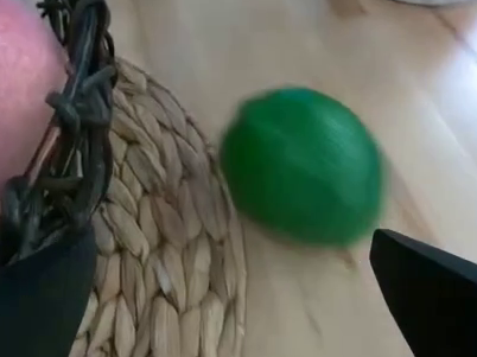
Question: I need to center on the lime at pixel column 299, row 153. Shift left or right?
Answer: I'd say right.

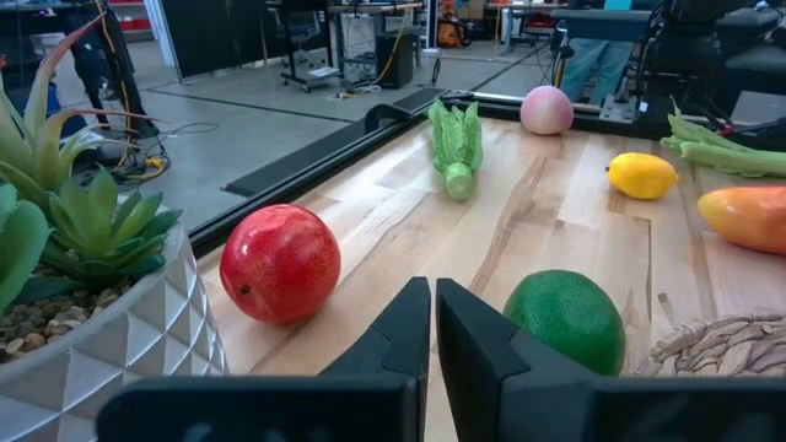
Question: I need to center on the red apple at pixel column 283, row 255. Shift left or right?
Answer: I'd say left.

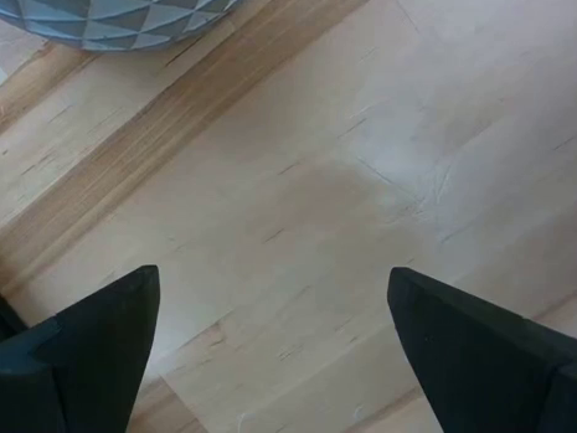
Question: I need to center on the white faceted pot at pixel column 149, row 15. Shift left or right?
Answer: I'd say left.

